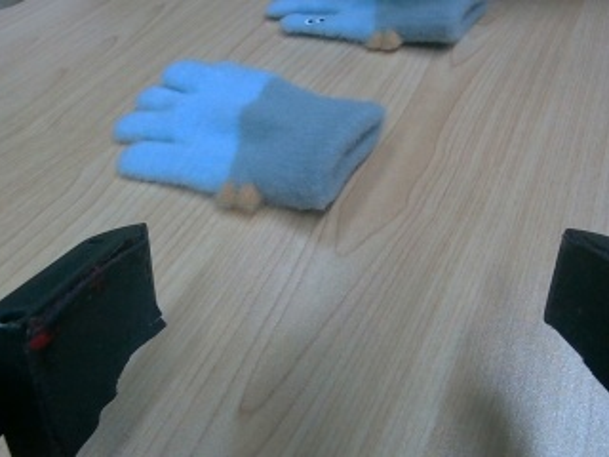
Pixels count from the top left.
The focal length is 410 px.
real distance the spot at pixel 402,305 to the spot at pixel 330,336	2.5 centimetres
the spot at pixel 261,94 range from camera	19.1 centimetres
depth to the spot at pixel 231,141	17.6 centimetres
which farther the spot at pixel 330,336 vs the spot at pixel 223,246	the spot at pixel 223,246
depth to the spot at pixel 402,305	13.0 centimetres
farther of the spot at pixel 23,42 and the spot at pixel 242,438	the spot at pixel 23,42
